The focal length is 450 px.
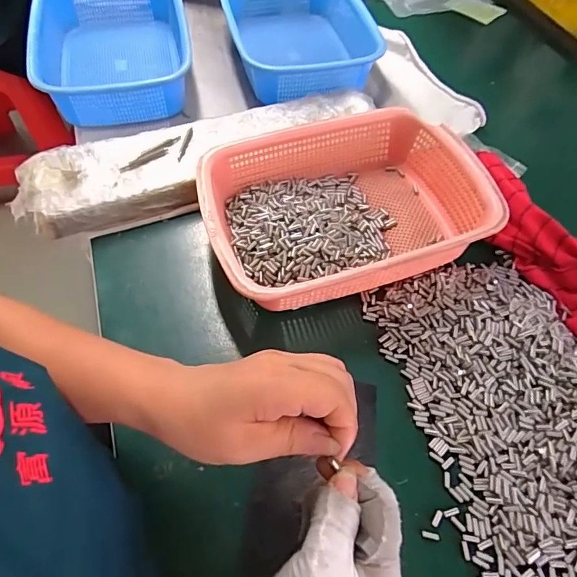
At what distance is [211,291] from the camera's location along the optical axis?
1.583ft

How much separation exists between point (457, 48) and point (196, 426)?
843 mm

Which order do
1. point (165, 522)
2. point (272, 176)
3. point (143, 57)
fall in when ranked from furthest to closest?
point (143, 57), point (272, 176), point (165, 522)

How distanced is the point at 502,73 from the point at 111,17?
66.7 centimetres

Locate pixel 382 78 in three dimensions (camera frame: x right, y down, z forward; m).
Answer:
(0.148, -0.333, 0.719)

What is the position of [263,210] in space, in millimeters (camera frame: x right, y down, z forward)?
(-29, -89, 516)

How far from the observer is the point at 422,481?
0.382 metres

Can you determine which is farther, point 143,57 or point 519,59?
point 519,59

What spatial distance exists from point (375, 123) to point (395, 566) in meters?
0.468

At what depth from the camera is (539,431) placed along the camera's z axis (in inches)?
15.61

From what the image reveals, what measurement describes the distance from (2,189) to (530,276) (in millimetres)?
1490

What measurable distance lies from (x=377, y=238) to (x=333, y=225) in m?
0.056

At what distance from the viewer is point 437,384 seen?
426 millimetres

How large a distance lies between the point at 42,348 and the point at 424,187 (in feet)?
1.473

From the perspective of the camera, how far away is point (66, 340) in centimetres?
31.6

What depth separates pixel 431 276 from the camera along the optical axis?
489 millimetres

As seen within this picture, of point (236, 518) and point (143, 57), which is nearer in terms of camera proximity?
point (236, 518)

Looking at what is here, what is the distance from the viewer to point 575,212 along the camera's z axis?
2.244ft

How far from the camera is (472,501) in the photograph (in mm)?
371

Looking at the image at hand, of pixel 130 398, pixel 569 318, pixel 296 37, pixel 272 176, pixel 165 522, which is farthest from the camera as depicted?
pixel 296 37

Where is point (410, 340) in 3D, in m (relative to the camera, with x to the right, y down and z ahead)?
(0.122, 0.054, 0.449)

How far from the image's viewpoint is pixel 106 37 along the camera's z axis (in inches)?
27.68

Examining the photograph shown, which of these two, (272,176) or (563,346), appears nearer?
(563,346)
